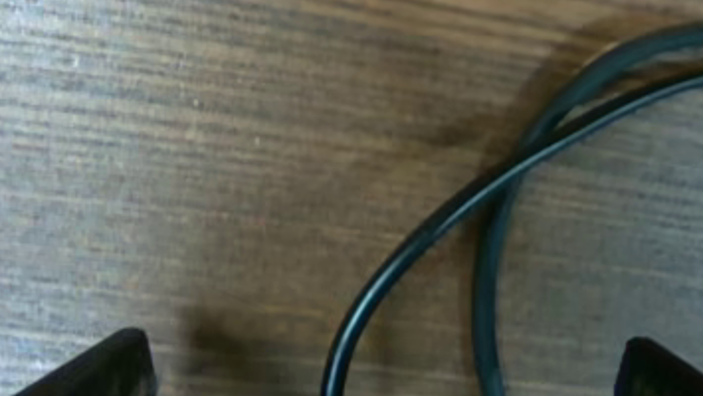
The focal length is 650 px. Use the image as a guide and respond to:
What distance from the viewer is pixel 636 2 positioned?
0.348ft

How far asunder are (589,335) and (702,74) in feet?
0.168

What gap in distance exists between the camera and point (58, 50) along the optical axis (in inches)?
4.02

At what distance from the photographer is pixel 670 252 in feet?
0.380

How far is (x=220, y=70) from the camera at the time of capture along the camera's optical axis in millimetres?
104

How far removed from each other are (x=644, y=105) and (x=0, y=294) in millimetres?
112

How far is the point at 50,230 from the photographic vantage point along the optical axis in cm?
10.8

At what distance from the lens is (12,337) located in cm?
11.1

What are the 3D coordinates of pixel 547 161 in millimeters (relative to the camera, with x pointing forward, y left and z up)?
(111, -34, 6)

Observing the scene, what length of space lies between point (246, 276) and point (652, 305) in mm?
74

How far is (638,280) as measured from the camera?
0.383 feet

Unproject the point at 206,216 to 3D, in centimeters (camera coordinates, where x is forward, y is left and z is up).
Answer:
(10.9, 2.4, -0.3)

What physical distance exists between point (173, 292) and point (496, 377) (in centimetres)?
5.8

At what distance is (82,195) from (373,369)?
57 mm

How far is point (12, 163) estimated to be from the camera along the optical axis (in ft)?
0.346

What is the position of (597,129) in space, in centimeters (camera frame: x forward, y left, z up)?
(10.7, -4.2, 1.2)

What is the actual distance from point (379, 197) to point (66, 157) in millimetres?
51

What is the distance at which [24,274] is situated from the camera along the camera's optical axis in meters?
0.109
